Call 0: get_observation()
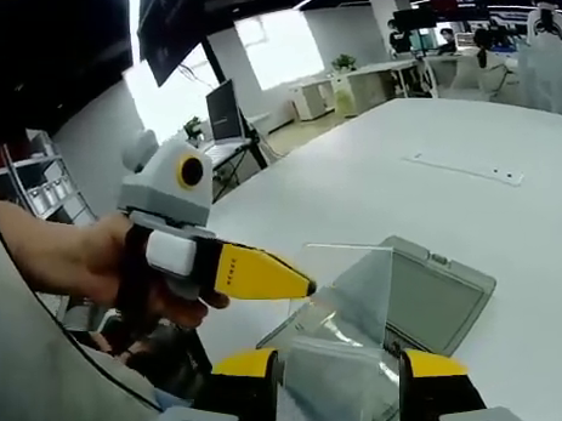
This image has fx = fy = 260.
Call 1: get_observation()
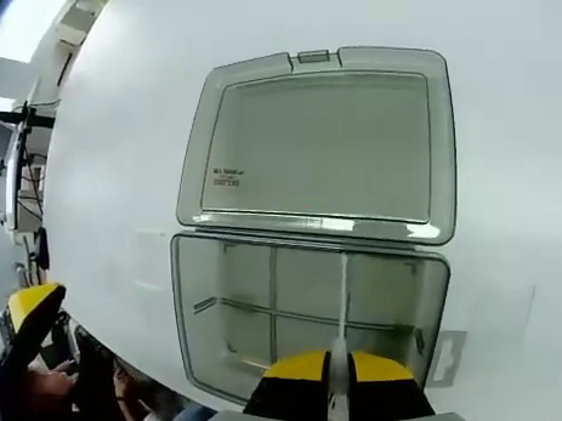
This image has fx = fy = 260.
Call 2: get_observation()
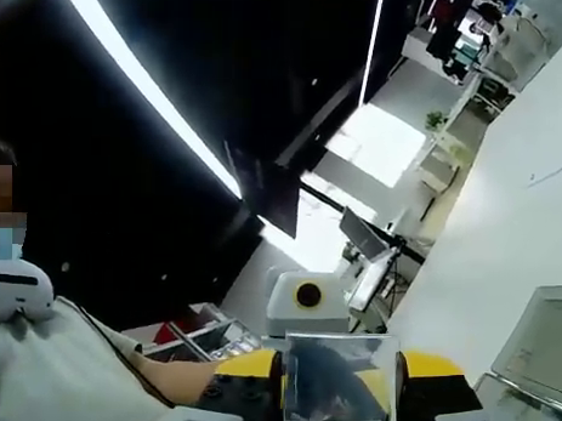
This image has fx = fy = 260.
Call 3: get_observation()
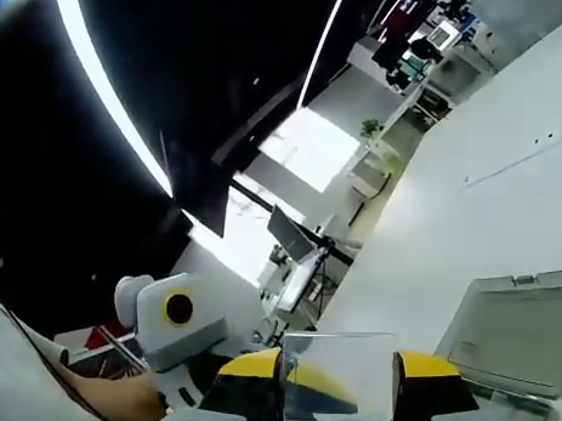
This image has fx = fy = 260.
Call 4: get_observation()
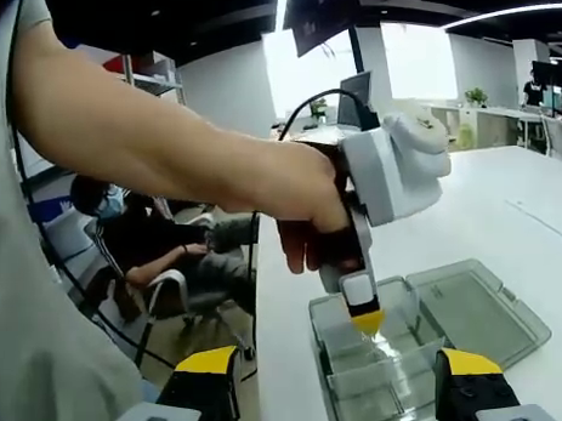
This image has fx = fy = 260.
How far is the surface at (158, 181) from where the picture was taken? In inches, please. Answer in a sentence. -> The distance from the camera to the surface at (158, 181) comes out to 6.3 inches.
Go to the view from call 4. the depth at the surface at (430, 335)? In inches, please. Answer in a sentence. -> By my estimate, the surface at (430, 335) is 8.1 inches from the camera.
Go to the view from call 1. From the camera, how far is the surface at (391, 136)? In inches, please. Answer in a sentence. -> The z-distance from the camera to the surface at (391, 136) is 5.3 inches.
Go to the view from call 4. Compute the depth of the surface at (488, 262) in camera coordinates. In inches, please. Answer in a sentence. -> The camera sees the surface at (488, 262) at a depth of 11.4 inches.
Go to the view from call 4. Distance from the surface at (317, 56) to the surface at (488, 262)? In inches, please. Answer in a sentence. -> Going straight from the surface at (488, 262) to the surface at (317, 56) covers 175.1 inches.
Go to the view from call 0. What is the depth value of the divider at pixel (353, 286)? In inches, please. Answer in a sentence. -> The divider at pixel (353, 286) lies at roughly 4.7 inches from the camera.
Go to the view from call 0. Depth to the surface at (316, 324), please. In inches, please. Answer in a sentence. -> The distance from the camera to the surface at (316, 324) comes out to 4.6 inches.
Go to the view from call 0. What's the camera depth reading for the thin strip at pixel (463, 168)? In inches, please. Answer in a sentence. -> The distance from the camera to the thin strip at pixel (463, 168) comes out to 17.1 inches.
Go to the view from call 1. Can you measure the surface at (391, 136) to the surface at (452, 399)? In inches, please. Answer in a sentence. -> The vector from the surface at (391, 136) to the surface at (452, 399) has a length of 7.8 inches.
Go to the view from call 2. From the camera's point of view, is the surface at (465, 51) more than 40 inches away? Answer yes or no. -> yes
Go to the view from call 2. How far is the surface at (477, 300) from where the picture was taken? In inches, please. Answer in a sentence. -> The camera is separated from the surface at (477, 300) by 13.3 inches.
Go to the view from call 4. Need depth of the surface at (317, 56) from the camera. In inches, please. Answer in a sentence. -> Relative to the camera, the surface at (317, 56) sits at a depth of 149.4 inches.
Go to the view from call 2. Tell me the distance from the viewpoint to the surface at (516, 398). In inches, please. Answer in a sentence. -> Along the camera's viewing axis, the surface at (516, 398) is 4.8 inches out.
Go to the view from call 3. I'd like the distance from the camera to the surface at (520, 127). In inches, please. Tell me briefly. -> The camera depth at the surface at (520, 127) is 13.2 inches.
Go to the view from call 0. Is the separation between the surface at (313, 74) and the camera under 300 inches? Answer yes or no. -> yes
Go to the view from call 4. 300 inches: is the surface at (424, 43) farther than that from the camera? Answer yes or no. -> no
